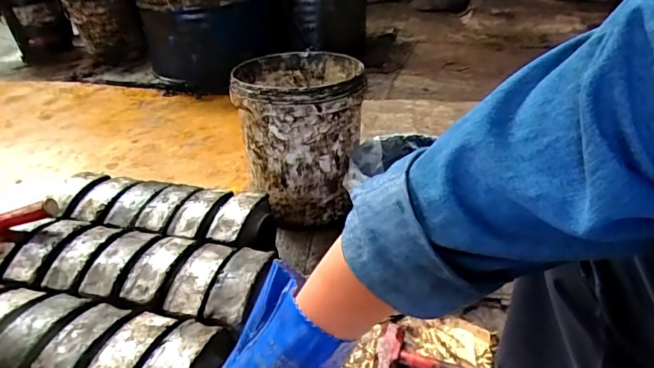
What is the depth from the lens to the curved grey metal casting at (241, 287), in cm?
73.8
